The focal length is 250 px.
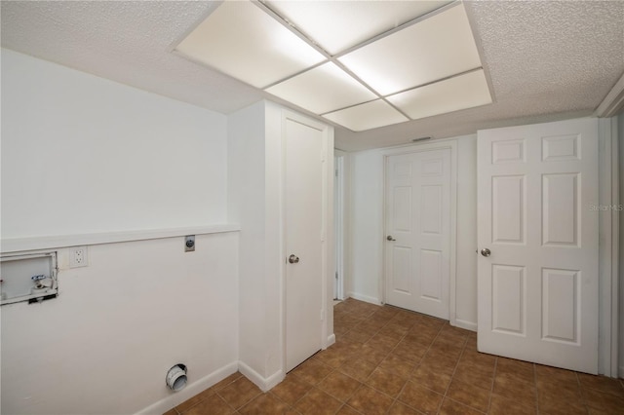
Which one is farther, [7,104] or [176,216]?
[176,216]

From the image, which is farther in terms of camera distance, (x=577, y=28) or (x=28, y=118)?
(x=28, y=118)

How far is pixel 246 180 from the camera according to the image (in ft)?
6.66

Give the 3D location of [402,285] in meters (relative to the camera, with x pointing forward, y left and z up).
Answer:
(3.36, -1.22, -1.07)

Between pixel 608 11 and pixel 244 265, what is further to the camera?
pixel 244 265

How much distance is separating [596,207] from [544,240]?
429 millimetres

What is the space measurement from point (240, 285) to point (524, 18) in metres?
2.37

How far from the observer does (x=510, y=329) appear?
2.30 m

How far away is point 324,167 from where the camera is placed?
2359 mm

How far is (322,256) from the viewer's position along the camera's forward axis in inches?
93.7

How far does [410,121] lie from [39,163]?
2732mm

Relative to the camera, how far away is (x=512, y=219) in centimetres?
228

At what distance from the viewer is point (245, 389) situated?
1.90 meters

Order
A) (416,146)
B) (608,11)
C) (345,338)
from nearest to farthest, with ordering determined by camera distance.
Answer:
(608,11), (345,338), (416,146)

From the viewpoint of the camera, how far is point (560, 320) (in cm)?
214

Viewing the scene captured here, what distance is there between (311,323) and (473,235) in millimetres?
2073

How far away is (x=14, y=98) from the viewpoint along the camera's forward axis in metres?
1.31

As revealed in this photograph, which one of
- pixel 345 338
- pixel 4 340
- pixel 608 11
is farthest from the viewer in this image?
pixel 345 338

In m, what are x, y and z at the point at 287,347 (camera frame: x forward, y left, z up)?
(2.06, 0.21, -1.17)

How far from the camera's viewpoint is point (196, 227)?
6.23ft

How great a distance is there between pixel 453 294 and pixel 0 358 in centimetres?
366

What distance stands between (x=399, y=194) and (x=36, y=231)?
3.39m

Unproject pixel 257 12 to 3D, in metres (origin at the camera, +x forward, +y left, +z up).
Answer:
(1.03, 0.23, 0.81)
